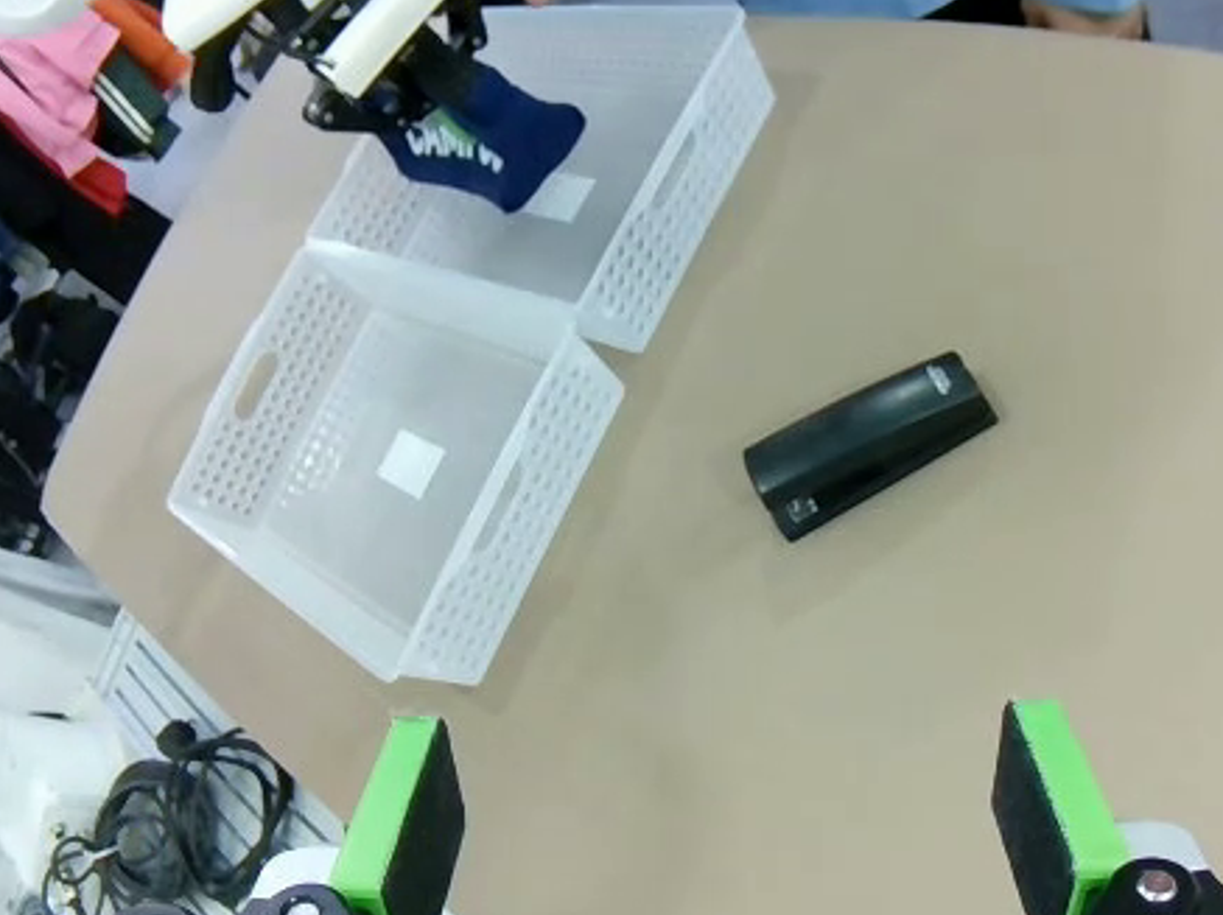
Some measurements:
Lengthwise, the small black desk stapler at pixel (871, 446) comes in at around 11.0 cm.
